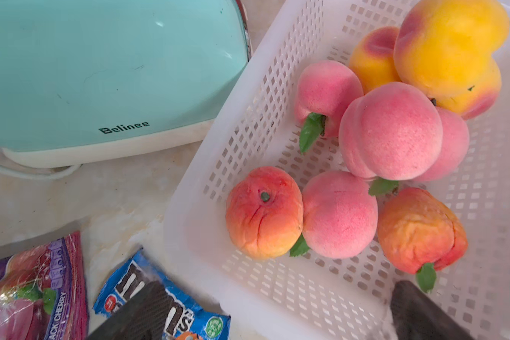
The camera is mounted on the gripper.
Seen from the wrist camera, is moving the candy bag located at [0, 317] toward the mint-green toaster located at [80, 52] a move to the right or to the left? Right.
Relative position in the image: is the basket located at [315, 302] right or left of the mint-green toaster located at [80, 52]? Right.
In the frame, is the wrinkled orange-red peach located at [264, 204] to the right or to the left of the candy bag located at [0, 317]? Right.
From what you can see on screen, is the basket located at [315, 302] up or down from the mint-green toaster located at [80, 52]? Down.
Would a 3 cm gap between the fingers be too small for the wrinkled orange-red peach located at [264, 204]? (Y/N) Y.
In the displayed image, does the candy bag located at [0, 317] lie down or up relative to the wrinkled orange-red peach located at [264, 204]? Down.
